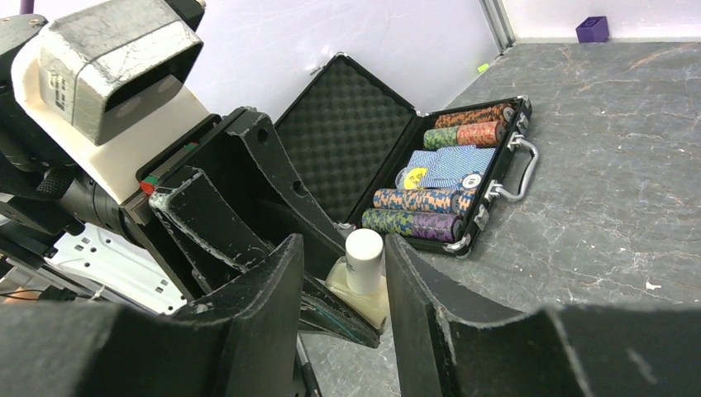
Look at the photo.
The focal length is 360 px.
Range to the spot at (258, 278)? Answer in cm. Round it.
Estimated at 9 centimeters.

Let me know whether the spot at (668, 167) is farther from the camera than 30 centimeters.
Yep

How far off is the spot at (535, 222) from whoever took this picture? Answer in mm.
Around 448 millimeters.

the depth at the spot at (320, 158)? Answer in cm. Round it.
64 centimeters.

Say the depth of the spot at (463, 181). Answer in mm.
Maybe 531 millimeters.

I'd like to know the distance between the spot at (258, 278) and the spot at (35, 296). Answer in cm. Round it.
About 81 centimeters apart.

